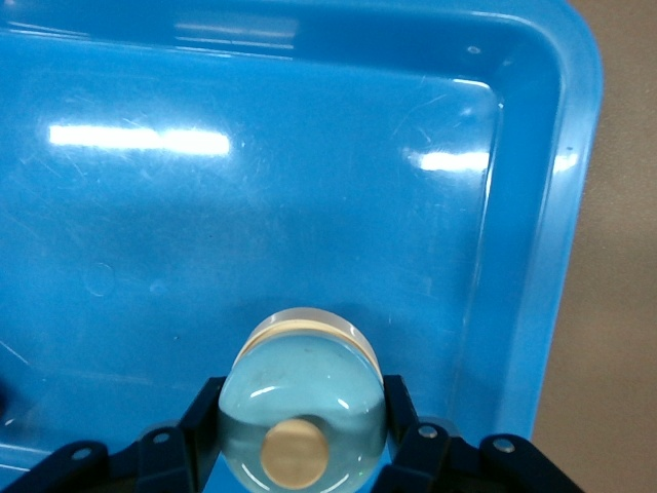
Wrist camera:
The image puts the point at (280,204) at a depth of 173 mm.
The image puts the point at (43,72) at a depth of 177 mm.
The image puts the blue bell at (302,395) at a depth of 116 mm.
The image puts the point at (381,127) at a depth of 166 mm.
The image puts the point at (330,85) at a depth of 166 mm.
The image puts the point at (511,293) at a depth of 148 mm.
